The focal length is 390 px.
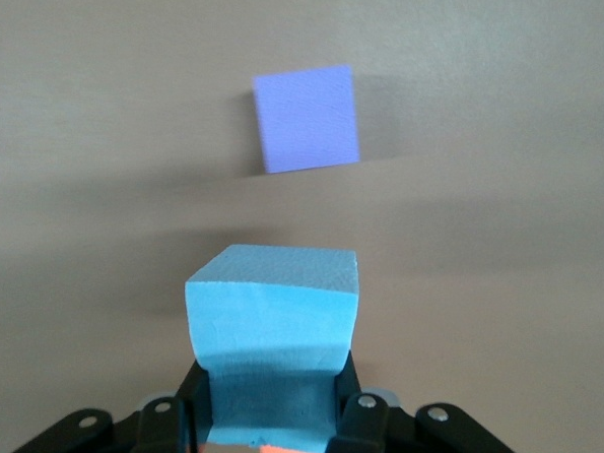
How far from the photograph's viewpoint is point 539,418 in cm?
36.7

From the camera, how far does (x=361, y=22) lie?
27.3 centimetres

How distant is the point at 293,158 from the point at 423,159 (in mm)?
116

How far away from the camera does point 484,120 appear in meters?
0.291

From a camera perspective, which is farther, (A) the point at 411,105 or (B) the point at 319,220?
(B) the point at 319,220

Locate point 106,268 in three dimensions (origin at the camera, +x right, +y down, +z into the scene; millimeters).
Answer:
(-163, 35, 326)

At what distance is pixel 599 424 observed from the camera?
368 mm

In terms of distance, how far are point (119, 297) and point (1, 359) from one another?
0.131 m

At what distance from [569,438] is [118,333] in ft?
1.420

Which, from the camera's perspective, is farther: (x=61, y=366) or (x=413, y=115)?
(x=61, y=366)

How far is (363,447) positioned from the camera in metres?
0.089

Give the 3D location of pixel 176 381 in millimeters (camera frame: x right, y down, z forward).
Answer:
(-115, 142, 357)

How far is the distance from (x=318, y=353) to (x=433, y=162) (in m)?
0.216

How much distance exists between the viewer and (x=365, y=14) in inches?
10.70

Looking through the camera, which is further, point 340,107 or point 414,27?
point 414,27

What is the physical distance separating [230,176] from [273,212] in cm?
4.3

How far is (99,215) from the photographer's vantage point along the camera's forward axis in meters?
0.313

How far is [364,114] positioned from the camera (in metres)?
0.291

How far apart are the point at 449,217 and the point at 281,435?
0.231 meters

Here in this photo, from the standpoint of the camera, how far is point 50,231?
317mm

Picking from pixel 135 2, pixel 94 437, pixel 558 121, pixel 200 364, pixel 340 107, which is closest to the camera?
pixel 94 437

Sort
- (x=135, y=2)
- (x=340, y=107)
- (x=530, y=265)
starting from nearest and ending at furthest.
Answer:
(x=340, y=107), (x=135, y=2), (x=530, y=265)

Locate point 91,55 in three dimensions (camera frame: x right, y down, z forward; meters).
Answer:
(-0.151, -0.123, 0.279)
